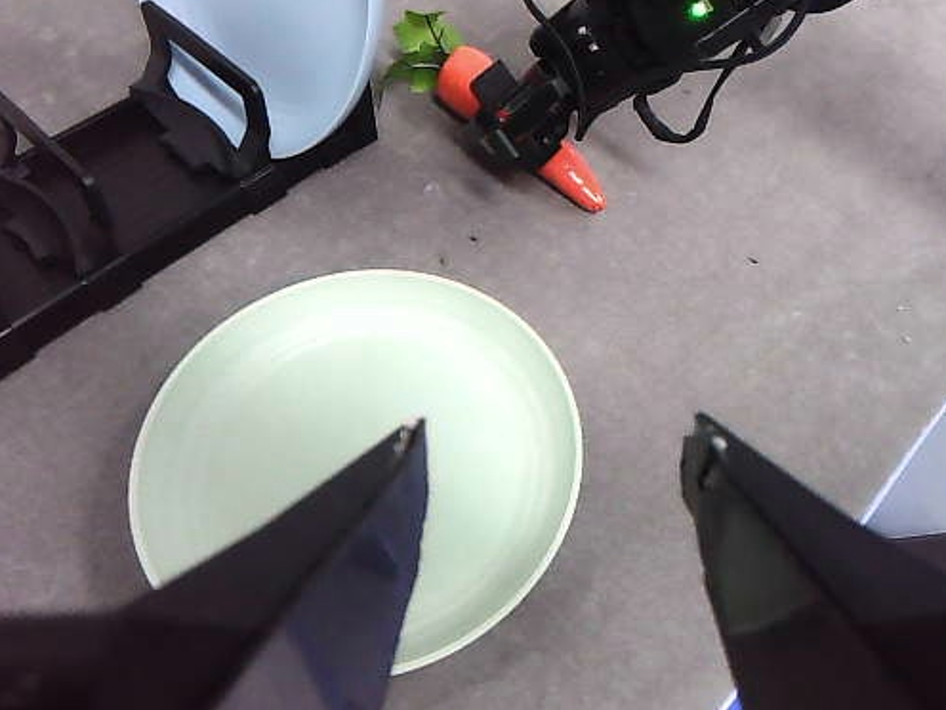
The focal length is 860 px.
Robot, how far forward along the gripper's pointing direction is the carrot from your fingertips, in meters? Answer: About 0.401 meters.
How far must the arm move sideways so the gripper is aligned with the carrot, in meters? Answer: Right: 0.009 meters.
